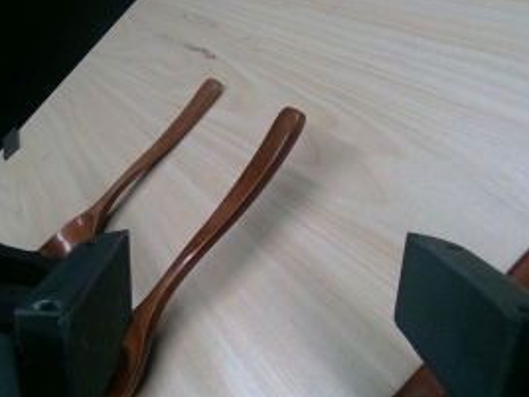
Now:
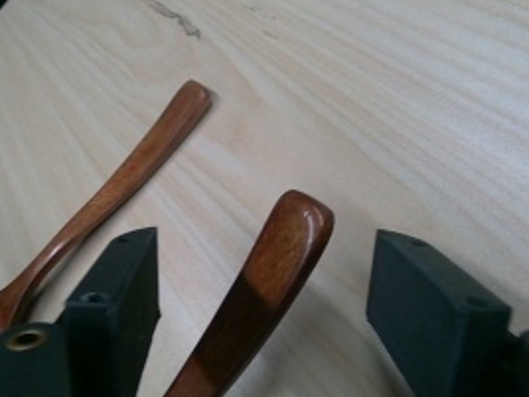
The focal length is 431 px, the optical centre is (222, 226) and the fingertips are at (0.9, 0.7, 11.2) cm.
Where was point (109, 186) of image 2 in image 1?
[158, 143]
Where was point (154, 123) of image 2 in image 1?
[186, 106]
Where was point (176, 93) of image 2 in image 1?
[200, 87]
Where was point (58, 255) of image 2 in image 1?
[126, 182]
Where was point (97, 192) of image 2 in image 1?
[150, 147]
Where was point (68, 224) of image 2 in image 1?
[131, 166]
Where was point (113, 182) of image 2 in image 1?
[160, 141]
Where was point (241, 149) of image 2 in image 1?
[240, 110]
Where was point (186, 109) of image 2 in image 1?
[205, 94]
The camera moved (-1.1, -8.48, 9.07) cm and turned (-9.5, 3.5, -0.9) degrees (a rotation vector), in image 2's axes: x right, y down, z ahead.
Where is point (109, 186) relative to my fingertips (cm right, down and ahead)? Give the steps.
In image 1: (158, 143)
Lens distortion: small
Without the rotation = (158, 143) rotated by (9.5, -3.5, 0.9) degrees = (129, 63)
Parallax in y = 63 - 186 = -123 px
Pixels from centre = 63 - 226 = -163 px
Depth = (focal length * move down - pixels from centre * move ahead) / parallax = (431 * (-8.48) - (-163) * 9.07) / (-123) = (-3654.88 - (-1478.41)) / (-123) = -2176.47 / (-123) = 17.7 cm
Right of the camera = (x - centre x) * depth / focal length = (109 - 222) * 17.7 / 431 = -4.6 cm
Down from the camera = (y - centre y) * depth / focal length = (186 - 226) * 17.7 / 431 = -1.6 cm
From the fingertips = (right, down, depth) - fingertips = (-4.6, -1.6, 17.7) - (0.9, 0.7, 11.2) = (-5.5, -2.3, 6.5) cm
Between the fingers? no
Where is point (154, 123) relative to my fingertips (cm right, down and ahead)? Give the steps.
In image 1: (186, 106)
Lens distortion: small
Without the rotation = (186, 106) rotated by (9.5, -3.5, 0.9) degrees = (159, 22)
Parallax in y = 22 - 123 = -101 px
Pixels from centre = 22 - 226 = -204 px
Depth = (focal length * move down - pixels from centre * move ahead) / parallax = (431 * (-8.48) - (-204) * 9.07) / (-101) = (-3654.88 - (-1850.28)) / (-101) = -1804.6 / (-101) = 17.9 cm
Right of the camera = (x - centre x) * depth / focal length = (154 - 222) * 17.9 / 431 = -2.8 cm
Down from the camera = (y - centre y) * depth / focal length = (123 - 226) * 17.9 / 431 = -4.3 cm
From the fingertips = (right, down, depth) - fingertips = (-2.8, -4.3, 17.9) - (0.9, 0.7, 11.2) = (-3.7, -5.0, 6.7) cm
Between the fingers? no
